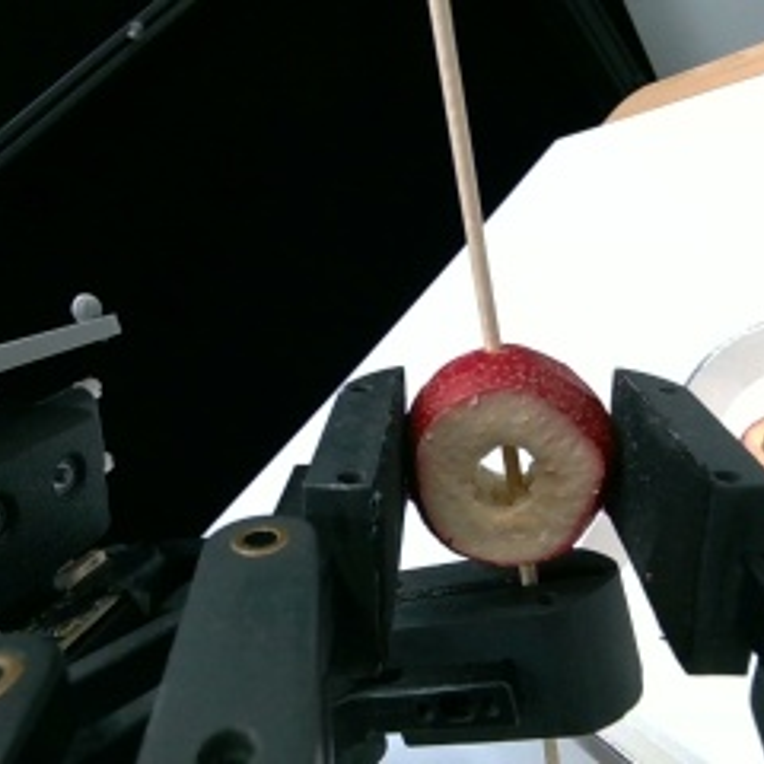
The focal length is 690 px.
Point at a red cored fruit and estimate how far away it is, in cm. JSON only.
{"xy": [504, 402], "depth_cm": 8.3}
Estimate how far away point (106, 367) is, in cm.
114.1
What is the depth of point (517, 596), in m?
0.108
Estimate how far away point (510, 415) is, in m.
0.082
